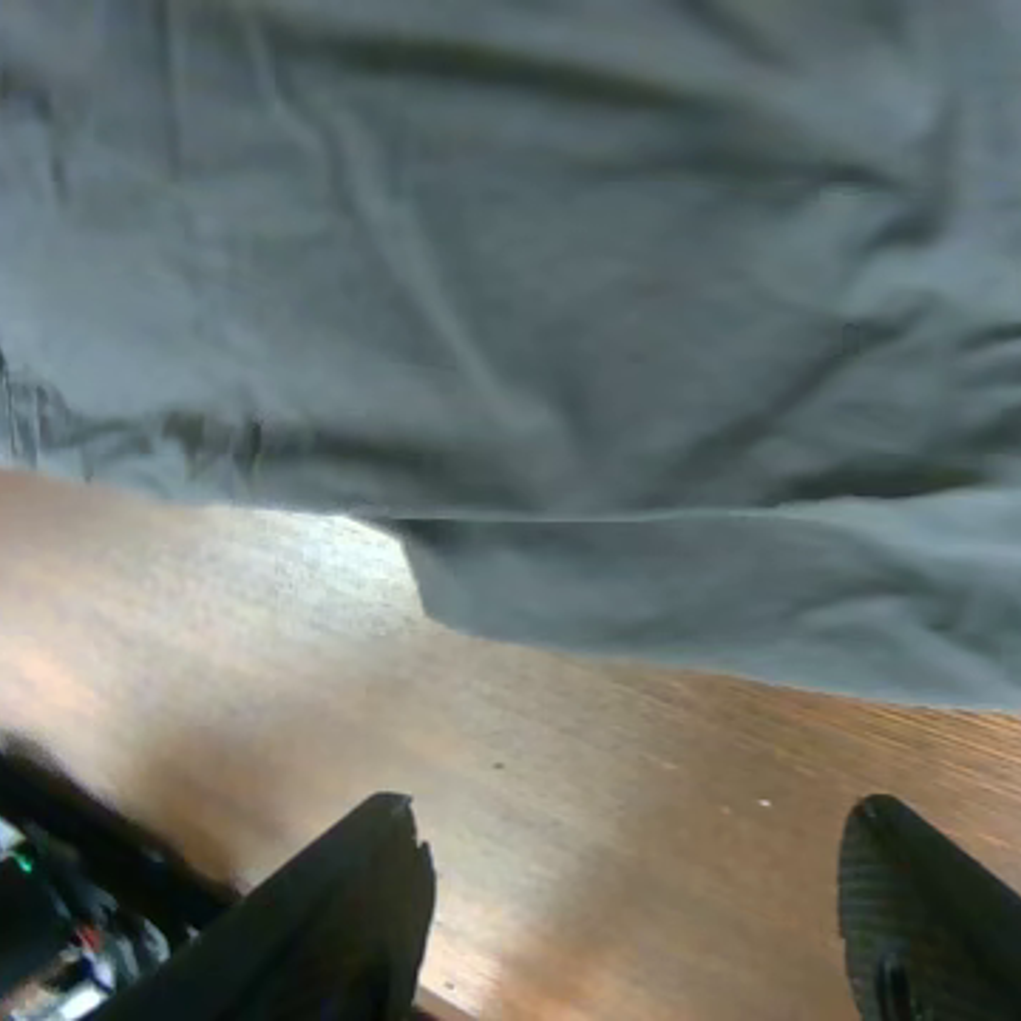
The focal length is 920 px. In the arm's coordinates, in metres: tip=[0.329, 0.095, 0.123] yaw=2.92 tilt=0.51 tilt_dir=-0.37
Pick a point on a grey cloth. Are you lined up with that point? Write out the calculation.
Grey cloth: at (843, 338)
Spot straight below the gripper: (886, 534)
Offset right in the picture ≈ -0.013 m
Offset up in the picture ≈ 0.036 m
Picture right, in the arm's axes = (cos(yaw), sin(yaw)) = (cos(2.92), sin(2.92)) = (-0.976, 0.220)
Picture up, in the arm's axes = (-sin(yaw), cos(yaw)) = (-0.220, -0.976)
Move = offset right × picture right + offset up × picture up = -0.013 × (-0.976, 0.220) + 0.036 × (-0.220, -0.976) = (0.005, -0.038) m
Target = tip + move = (0.329, 0.095) + (0.005, -0.038) = (0.334, 0.057) m
Distance to move = √(0.005² + (-0.038)²) = 0.038 m
Lined up (within 0.02 m)? 0.038 ≥ 0.02, so no
